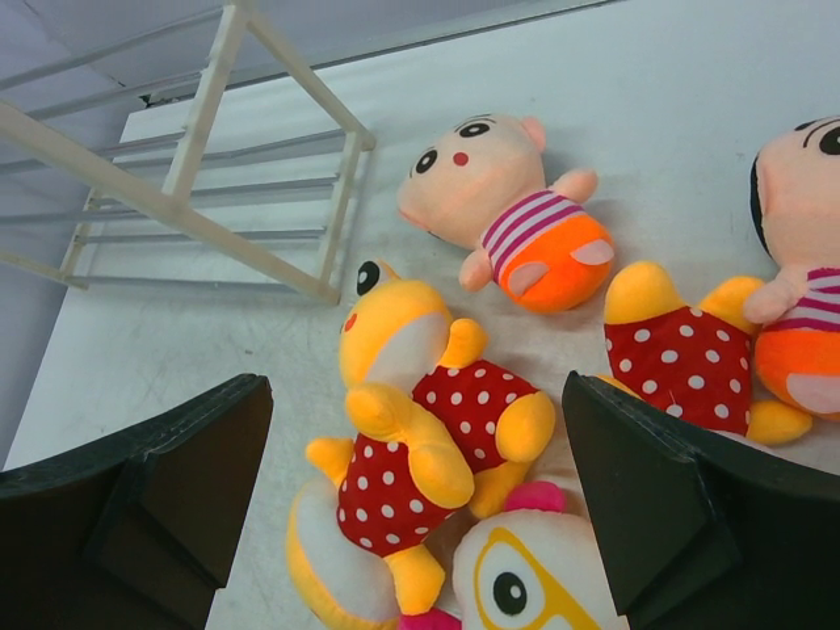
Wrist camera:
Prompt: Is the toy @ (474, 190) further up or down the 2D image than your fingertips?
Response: up

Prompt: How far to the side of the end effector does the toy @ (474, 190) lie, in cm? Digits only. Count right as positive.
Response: 4

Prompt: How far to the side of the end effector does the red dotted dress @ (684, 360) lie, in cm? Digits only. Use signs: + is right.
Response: 15

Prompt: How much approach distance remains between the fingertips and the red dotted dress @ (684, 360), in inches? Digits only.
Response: 3

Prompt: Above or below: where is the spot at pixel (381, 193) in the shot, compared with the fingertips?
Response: above

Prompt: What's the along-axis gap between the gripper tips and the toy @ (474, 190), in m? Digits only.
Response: 0.22

